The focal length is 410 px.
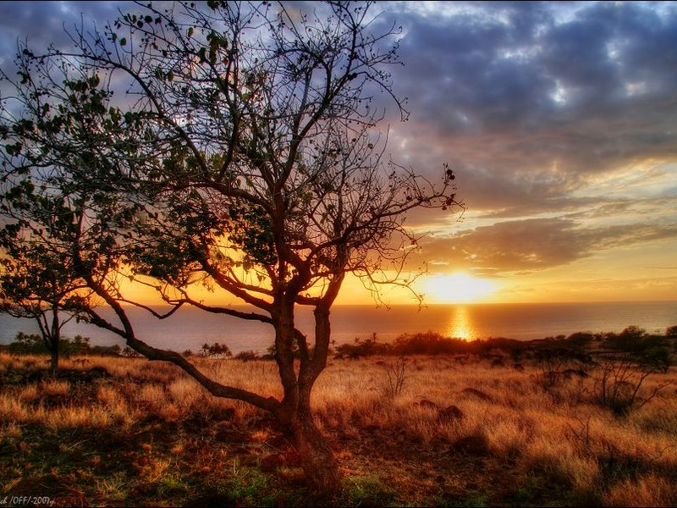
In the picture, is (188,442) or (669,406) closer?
(188,442)

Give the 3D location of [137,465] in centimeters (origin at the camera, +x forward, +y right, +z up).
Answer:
(715, -349, -367)

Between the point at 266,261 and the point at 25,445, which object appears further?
the point at 25,445

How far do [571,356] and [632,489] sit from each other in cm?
2203

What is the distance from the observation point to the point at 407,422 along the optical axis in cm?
1037

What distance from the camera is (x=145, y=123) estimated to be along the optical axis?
5351 millimetres

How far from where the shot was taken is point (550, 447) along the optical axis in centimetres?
798

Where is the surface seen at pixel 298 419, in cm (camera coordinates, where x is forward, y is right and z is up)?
(665, -65, -266)

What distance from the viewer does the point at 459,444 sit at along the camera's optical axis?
893 cm

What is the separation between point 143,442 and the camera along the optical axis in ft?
27.3

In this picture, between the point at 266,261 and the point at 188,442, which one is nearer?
the point at 266,261

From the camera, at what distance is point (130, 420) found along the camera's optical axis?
946cm

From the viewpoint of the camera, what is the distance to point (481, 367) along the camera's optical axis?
80.1 ft

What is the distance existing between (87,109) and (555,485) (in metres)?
9.08

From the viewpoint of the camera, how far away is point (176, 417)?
10.1 metres

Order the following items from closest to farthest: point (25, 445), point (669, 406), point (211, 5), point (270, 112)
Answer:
point (211, 5), point (270, 112), point (25, 445), point (669, 406)

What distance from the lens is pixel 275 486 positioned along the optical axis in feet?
21.9

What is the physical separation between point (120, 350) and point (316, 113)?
1547 inches

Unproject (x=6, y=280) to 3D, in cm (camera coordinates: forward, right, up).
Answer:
(632, -511, -41)

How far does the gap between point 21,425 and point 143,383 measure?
5.99 metres

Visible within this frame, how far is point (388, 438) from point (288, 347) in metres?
4.40

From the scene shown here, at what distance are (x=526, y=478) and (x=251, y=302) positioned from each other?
18.3ft

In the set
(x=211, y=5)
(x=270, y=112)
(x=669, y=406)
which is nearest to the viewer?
(x=211, y=5)
